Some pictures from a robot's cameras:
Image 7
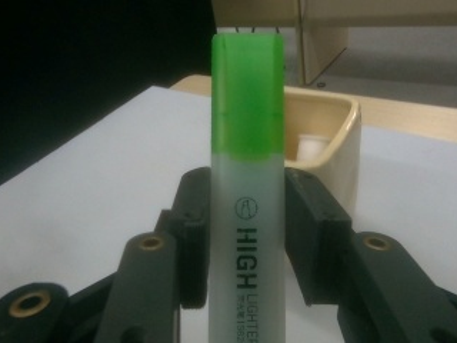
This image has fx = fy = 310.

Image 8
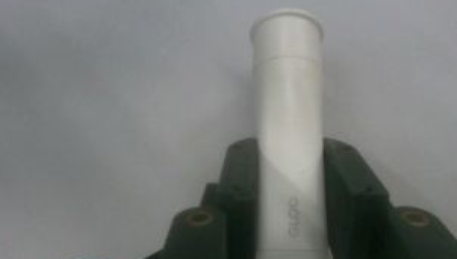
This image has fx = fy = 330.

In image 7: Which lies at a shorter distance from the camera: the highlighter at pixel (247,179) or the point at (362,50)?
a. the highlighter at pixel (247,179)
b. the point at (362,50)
a.

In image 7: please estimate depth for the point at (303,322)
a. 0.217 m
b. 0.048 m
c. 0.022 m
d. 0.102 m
a.

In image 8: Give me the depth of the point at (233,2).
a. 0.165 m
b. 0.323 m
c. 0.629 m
a.

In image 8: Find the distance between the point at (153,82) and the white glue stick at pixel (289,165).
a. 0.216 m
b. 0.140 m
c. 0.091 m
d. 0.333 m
c.

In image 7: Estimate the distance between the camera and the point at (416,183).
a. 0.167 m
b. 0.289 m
b.

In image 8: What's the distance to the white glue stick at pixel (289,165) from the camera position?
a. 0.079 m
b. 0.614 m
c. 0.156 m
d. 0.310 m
a.

